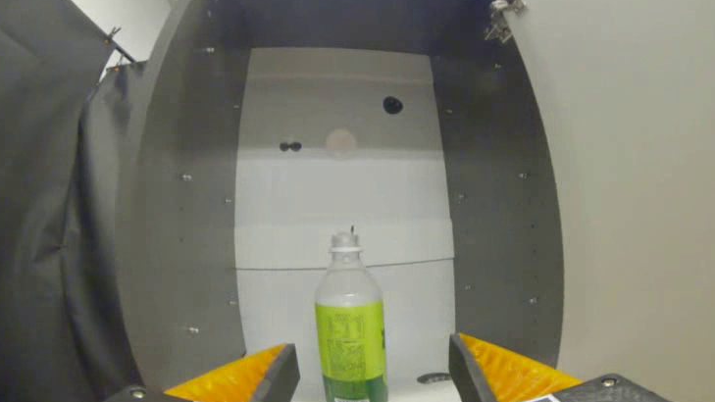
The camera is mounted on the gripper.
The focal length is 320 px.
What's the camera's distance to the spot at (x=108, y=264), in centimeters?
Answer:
71.7 centimeters
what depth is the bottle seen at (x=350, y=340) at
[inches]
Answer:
9.9 inches
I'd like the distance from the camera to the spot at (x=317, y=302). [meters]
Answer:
0.270 meters
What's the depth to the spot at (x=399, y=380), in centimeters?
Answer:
35.6 centimeters
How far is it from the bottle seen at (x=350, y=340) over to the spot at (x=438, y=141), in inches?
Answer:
17.5 inches
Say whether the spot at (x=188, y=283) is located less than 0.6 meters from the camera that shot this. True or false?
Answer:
true
